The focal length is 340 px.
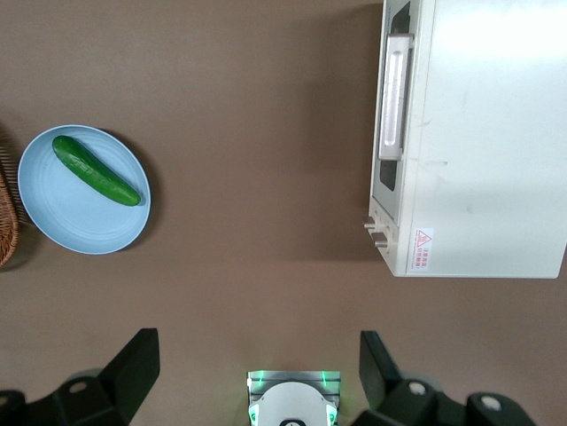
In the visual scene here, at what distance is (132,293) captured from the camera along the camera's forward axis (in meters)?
0.663

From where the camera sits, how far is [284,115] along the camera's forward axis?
22.19 inches

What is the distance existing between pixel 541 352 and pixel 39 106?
105.1 cm

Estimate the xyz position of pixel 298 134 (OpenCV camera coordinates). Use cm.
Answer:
(1.8, -13.2, 57.2)

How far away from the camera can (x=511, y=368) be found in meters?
0.705

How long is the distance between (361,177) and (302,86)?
18.2 cm

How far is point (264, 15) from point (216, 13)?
0.242 ft

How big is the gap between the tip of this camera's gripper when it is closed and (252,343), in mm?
583

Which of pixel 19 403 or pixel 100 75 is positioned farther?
pixel 100 75

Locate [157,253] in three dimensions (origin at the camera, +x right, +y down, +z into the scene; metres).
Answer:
(-0.244, 0.075, 0.638)

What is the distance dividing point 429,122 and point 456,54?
0.232ft

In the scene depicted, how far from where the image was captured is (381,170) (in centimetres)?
50.6

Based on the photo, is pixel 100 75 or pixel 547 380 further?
pixel 547 380

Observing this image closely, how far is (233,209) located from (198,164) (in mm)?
100

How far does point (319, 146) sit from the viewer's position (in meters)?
0.578

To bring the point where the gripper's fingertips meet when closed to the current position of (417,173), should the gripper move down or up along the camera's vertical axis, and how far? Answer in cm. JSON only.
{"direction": "up", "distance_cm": 9.8}

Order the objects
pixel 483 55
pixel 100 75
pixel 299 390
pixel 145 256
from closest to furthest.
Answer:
pixel 483 55, pixel 100 75, pixel 145 256, pixel 299 390

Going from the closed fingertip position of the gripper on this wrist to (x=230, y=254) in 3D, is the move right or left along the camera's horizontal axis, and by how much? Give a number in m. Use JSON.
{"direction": "left", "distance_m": 0.096}

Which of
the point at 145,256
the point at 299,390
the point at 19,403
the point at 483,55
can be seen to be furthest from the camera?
the point at 299,390

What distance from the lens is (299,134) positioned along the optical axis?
22.52 inches

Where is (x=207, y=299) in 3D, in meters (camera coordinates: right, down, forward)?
(-0.155, 0.168, 0.665)

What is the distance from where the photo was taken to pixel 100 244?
0.617 meters

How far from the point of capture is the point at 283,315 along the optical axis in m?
0.674

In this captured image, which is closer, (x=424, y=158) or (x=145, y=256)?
(x=424, y=158)

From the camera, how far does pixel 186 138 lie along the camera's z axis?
575mm

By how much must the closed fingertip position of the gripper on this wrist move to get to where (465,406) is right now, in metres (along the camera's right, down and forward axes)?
(0.060, 0.001, -0.060)

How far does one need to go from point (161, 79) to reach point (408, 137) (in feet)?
1.321
